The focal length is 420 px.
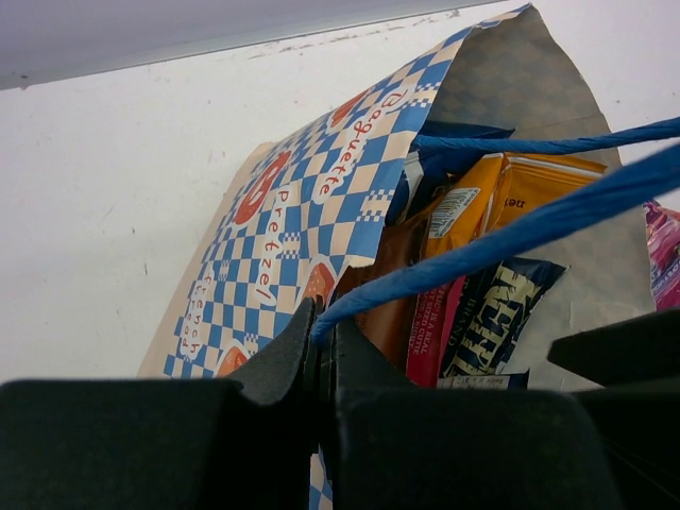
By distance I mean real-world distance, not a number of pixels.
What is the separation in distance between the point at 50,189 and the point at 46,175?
0.063 ft

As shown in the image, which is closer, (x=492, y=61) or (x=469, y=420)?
(x=469, y=420)

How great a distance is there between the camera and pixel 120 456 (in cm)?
3.3

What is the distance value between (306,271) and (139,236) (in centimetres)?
36.0

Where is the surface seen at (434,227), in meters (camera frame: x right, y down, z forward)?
(0.049, -0.017, 0.231)

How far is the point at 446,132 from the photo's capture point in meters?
0.231

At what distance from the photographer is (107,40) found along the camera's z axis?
1.696 feet

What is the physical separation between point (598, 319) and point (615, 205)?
0.253m

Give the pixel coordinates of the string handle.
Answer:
(510, 239)

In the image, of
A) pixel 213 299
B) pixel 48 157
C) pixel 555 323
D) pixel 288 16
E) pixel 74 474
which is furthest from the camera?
pixel 288 16

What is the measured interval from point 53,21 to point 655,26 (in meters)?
0.766

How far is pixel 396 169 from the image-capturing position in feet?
0.450

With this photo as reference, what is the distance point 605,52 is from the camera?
1.775ft

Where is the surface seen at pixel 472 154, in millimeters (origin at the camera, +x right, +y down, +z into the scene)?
(71, -59, 233)

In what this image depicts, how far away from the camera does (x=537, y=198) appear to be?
24.5 centimetres

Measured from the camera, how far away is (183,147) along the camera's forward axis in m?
0.487

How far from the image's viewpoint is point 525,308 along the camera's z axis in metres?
0.304

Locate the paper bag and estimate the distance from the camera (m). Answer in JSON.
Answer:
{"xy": [298, 213], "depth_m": 0.185}

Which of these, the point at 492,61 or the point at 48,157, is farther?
the point at 48,157
